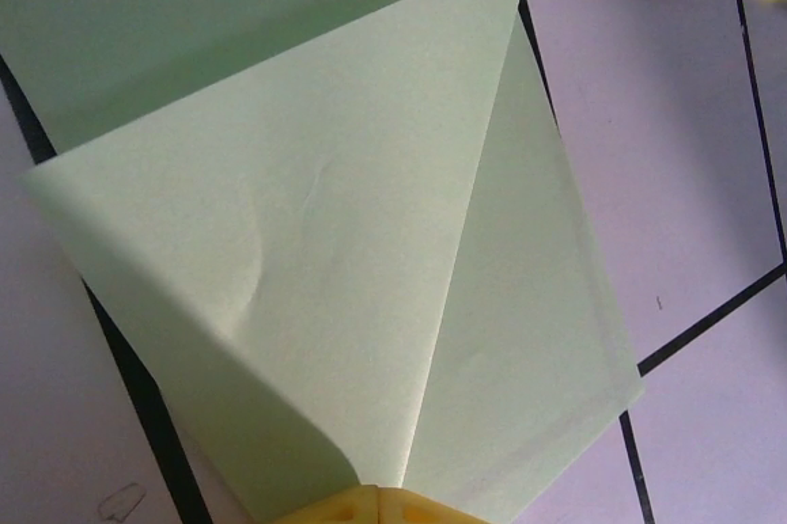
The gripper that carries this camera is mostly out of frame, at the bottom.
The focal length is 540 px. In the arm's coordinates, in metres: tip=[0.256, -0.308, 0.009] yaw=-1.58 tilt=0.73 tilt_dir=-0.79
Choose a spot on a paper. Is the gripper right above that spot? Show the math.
Paper: at (265, 228)
Where the gripper would land: (366, 513)
Error right in the picture ≈ -0.020 m
Error up in the picture ≈ 0.049 m
Picture right, in the arm's axes = (cos(yaw), sin(yaw)) = (cos(-1.58), sin(-1.58)) = (-0.009, -1.000)
Picture up, in the arm's axes = (-sin(yaw), cos(yaw)) = (1.000, -0.009)
Move = error right × picture right + error up × picture up = -0.020 × (-0.009, -1.000) + 0.049 × (1.000, -0.009) = (0.049, 0.020) m
Target = tip + move = (0.256, -0.308) + (0.049, 0.020) = (0.305, -0.288) m
Length of the move = √(0.049² + 0.020²) = 0.053 m
Lined up (within 0.02 m)? 0.053 ≥ 0.02, so no
